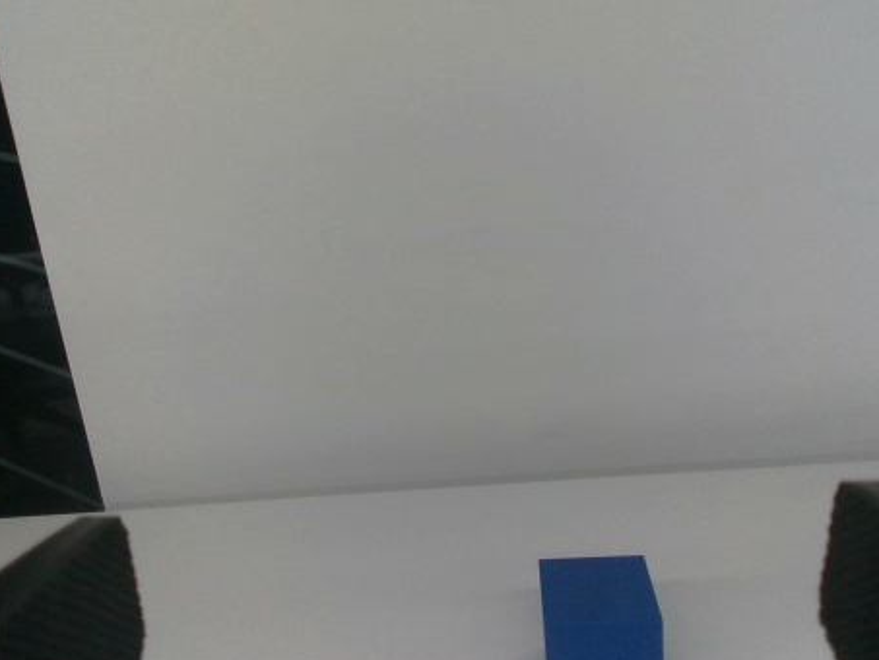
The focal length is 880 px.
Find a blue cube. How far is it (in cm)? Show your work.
Pixel: (602, 610)
Edges: (546, 630), (660, 626)
Size in the image = sqrt((660 - 546)^2 + (630 - 626)^2) = 114 px
Physical size: about 4.6 cm
Depth = focal length * physical size / size in the image = 880 * 4.6 / 114 = 35.5 cm
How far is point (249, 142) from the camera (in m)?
0.558
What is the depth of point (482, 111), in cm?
55.1
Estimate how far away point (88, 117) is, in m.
0.553
